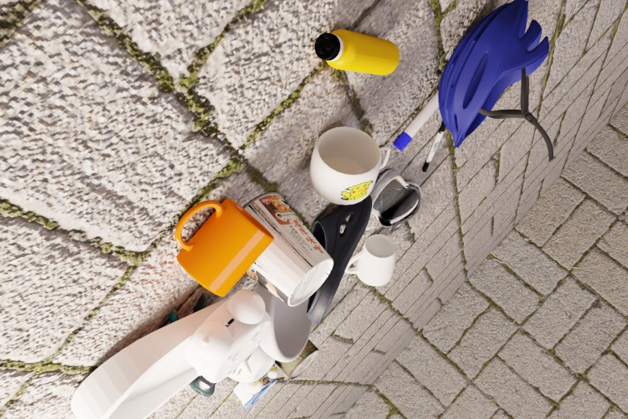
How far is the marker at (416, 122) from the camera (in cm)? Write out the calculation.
Edges: (438, 97), (396, 148)
True size parallel to the image plane: about 11.3 cm
Apparent size = sqrt((438 - 396)^2 + (148 - 97)^2) = 66 px
Focal length: about 630 px
Distance from the camera = focal length * true size / apparent size = 630 * 11.3 / 66 = 107.9 cm
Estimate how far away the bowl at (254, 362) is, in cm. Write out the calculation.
Edges: (237, 382), (265, 353)
True size parallel to the image plane: about 8.0 cm
Apparent size = sqrt((265 - 237)^2 + (382 - 353)^2) = 40 px
Distance from the camera = focal length * true size / apparent size = 630 * 8.0 / 40 = 126.0 cm
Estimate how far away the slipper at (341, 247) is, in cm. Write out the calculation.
Edges: (368, 196), (310, 320)
True size parallel to the image plane: about 23.0 cm
Apparent size = sqrt((368 - 310)^2 + (320 - 196)^2) = 137 px
Distance from the camera = focal length * true size / apparent size = 630 * 23.0 / 137 = 105.8 cm
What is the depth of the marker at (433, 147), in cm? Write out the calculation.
Edges: (443, 123), (423, 171)
True size parallel to the image plane: about 10.3 cm
Apparent size = sqrt((443 - 423)^2 + (171 - 123)^2) = 52 px
Distance from the camera = focal length * true size / apparent size = 630 * 10.3 / 52 = 124.8 cm
